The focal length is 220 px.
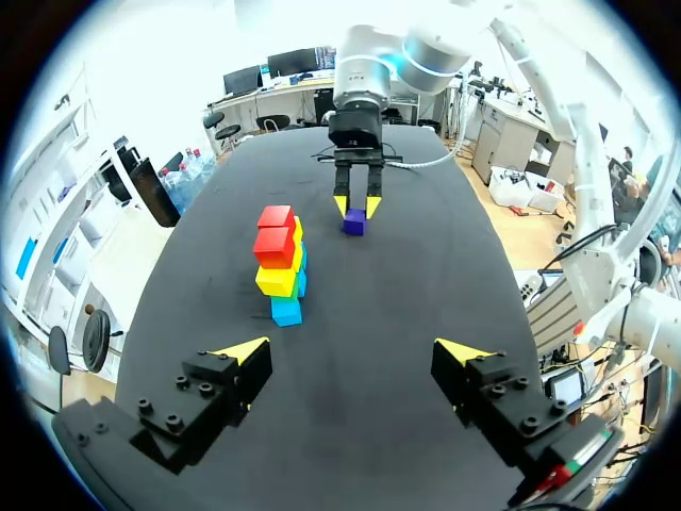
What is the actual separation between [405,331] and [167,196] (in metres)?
2.162

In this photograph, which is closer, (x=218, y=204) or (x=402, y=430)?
(x=402, y=430)

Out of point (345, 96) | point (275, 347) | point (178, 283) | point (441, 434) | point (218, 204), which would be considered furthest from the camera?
point (218, 204)

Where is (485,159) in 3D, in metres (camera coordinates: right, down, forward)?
(1.233, -0.924, 1.626)

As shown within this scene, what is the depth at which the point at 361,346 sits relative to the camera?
0.251 metres

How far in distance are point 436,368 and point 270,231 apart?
0.181m

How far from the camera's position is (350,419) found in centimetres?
19.8

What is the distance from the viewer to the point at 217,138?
185.5cm

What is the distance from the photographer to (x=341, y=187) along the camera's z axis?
13.42 inches

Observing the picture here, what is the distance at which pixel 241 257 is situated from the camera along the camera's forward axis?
34.2cm

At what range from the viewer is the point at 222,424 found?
0.159ft

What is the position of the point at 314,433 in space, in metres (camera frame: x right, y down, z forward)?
(-0.040, 0.189, 0.188)

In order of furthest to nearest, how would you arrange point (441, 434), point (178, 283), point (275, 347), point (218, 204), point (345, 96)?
point (218, 204)
point (178, 283)
point (345, 96)
point (275, 347)
point (441, 434)

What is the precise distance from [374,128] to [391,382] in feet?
1.033

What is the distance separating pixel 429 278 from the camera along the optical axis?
0.304 m

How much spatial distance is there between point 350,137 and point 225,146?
2.783 m

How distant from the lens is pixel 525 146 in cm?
129.6

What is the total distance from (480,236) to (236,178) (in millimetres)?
576

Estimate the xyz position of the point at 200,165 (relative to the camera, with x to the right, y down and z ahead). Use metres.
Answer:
(-1.313, -0.828, 1.507)

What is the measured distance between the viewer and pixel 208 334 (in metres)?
0.259

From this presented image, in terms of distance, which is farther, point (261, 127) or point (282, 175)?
point (261, 127)

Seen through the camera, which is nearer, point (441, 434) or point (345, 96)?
point (441, 434)

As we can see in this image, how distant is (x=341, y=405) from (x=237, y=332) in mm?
163
